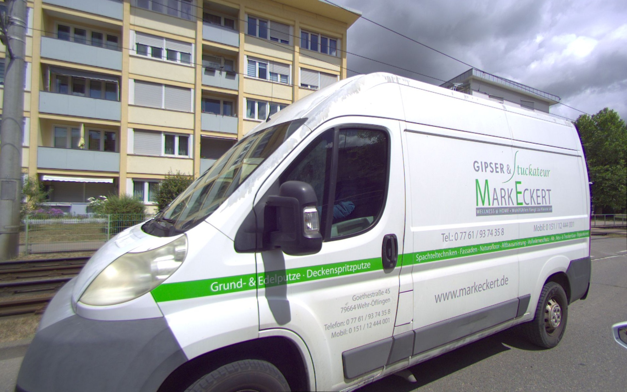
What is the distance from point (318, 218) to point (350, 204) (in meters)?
0.23

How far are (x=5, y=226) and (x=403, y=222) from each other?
36.7ft

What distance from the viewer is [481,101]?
2.92 meters

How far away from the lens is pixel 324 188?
13.3 ft

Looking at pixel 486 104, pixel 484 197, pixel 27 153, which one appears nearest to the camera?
pixel 484 197

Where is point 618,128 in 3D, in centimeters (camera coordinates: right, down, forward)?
(3567, -792, 3796)

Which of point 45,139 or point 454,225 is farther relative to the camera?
point 45,139

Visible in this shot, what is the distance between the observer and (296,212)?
2.38 m

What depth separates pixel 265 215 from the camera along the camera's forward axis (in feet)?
9.36

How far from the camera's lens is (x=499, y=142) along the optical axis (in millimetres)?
2961

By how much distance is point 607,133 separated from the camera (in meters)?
39.5

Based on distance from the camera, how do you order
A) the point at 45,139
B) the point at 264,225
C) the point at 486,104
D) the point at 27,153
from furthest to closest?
the point at 45,139 → the point at 27,153 → the point at 486,104 → the point at 264,225

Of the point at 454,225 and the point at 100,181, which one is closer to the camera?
the point at 454,225

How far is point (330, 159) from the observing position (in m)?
4.21

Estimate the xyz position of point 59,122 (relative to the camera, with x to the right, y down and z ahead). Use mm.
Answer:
(-13589, -3865, 17033)

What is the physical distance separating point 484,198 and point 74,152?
63.7 feet

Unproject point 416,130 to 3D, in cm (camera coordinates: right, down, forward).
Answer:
(76, -49, 241)

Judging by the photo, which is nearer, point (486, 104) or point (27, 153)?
point (486, 104)

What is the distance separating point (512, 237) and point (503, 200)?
0.37m

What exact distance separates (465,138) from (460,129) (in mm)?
79

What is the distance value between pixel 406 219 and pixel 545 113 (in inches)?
111

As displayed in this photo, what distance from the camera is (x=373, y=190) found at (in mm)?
2179

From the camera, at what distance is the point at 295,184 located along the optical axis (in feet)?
13.0
